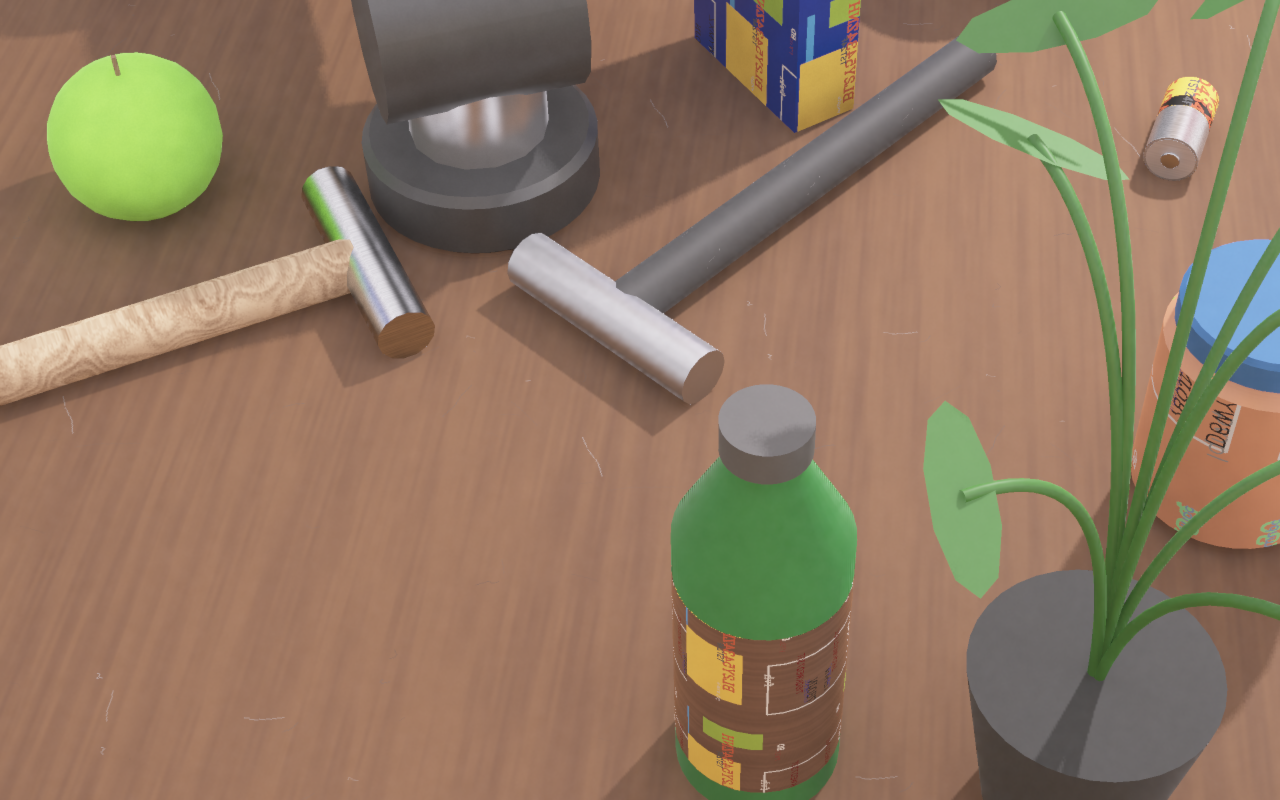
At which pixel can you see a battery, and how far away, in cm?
(1181, 129), 92.3 cm

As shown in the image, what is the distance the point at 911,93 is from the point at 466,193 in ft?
0.744

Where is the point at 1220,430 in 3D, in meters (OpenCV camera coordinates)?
(0.219, 0.012, 0.733)

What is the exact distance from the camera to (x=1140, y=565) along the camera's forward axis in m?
0.779

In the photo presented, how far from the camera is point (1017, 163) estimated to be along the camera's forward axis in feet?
3.113

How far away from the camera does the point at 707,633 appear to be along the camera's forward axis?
0.636m

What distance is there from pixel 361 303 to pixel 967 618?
0.993ft

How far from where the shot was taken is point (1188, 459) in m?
0.754

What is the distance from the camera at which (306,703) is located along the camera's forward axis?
744mm

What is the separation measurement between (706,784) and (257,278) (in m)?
0.322

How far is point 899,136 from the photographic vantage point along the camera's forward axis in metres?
0.948

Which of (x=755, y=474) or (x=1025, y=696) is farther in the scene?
(x=1025, y=696)

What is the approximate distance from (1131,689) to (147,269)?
0.502 metres

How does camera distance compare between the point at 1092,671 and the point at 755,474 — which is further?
the point at 1092,671

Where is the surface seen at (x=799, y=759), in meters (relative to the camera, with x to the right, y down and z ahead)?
(0.056, 0.127, 0.684)

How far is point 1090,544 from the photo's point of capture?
23.25 inches

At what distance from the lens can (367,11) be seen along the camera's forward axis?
838 millimetres

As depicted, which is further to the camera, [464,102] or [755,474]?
[464,102]

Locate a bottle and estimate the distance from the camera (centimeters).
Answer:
(761, 607), 61.5 centimeters
